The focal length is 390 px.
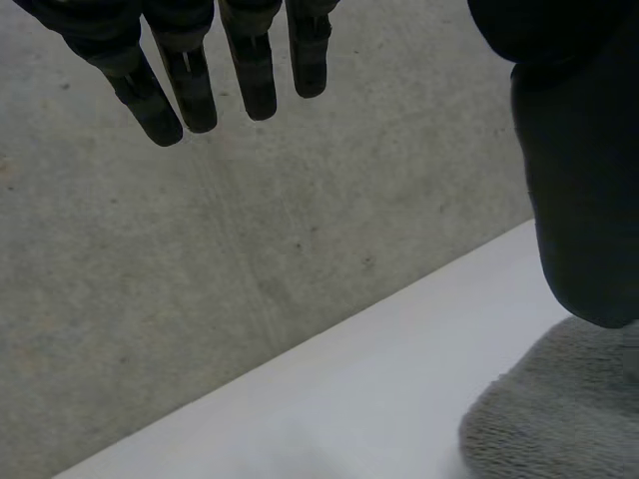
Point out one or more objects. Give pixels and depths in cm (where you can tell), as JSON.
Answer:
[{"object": "grey towel", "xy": [559, 420]}, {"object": "table", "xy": [349, 400], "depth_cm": 41.5}]

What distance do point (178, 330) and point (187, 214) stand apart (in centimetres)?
17.6

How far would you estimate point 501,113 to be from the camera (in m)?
0.866

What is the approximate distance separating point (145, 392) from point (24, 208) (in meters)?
0.302

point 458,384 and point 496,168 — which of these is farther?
point 496,168

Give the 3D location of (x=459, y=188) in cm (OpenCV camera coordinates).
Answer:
(28.7, -11.3, 80.7)

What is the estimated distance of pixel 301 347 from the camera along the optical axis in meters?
0.625

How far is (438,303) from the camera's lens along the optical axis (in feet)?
1.930

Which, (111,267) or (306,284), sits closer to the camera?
(111,267)

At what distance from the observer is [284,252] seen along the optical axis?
655 millimetres

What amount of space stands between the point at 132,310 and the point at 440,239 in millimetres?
566

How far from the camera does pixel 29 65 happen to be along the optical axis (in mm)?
528

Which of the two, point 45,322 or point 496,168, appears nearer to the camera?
point 45,322

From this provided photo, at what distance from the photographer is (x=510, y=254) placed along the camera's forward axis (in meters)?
0.684

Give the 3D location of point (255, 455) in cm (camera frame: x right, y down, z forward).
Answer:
(-6.5, 21.3, 39.0)

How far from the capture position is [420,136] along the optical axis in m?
0.776

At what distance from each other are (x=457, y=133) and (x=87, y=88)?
0.670 meters

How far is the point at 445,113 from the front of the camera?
2.634 feet
